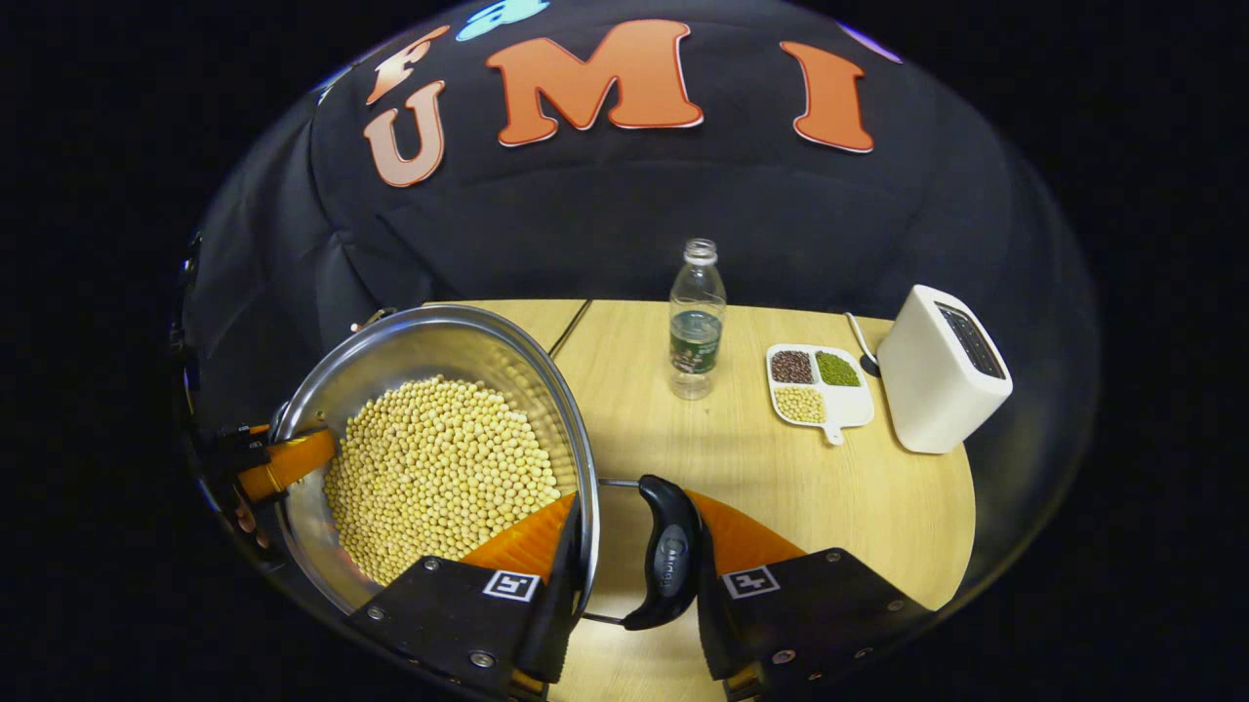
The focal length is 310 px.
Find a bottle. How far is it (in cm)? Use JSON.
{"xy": [696, 300], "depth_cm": 29.3}
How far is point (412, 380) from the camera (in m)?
0.23
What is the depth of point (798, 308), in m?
0.59
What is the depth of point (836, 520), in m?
0.24
